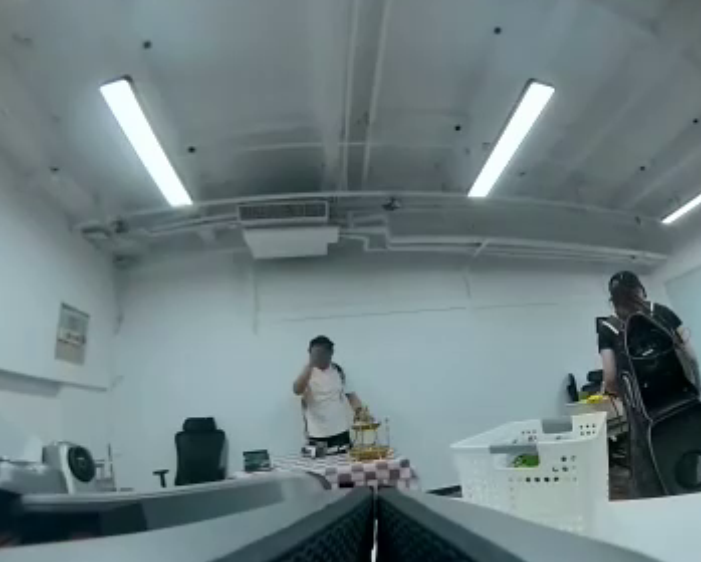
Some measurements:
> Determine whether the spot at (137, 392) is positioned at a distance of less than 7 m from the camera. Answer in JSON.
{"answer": true}
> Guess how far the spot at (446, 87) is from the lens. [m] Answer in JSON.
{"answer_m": 2.56}
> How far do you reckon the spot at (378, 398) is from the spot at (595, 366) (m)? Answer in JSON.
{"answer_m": 3.16}
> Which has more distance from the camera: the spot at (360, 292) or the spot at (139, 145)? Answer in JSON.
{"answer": "spot at (360, 292)"}
